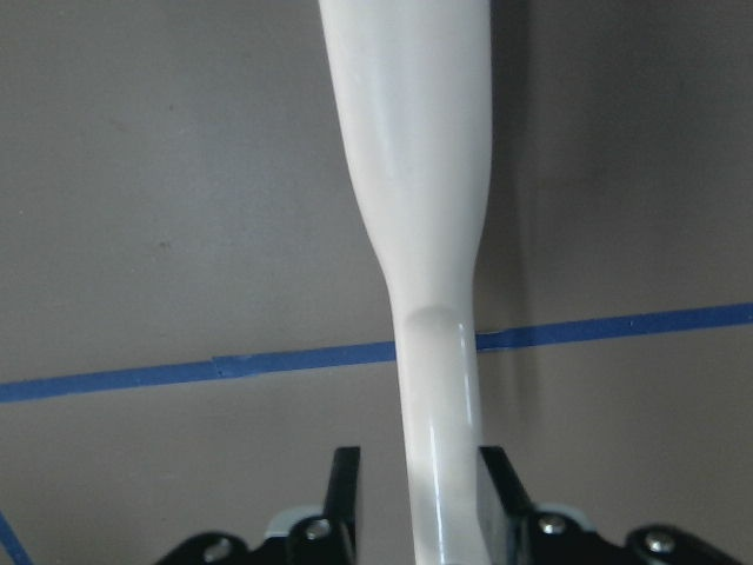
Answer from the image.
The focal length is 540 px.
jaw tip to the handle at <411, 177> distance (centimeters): 9
